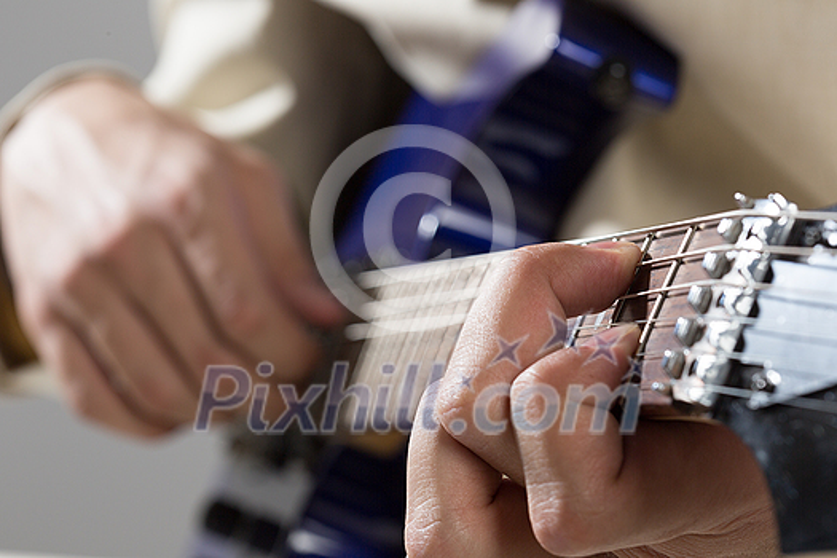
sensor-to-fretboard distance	554 mm
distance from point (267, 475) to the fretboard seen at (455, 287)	279 mm
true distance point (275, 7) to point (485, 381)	521 mm
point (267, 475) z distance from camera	767 mm
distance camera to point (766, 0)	498 mm
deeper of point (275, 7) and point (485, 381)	point (275, 7)
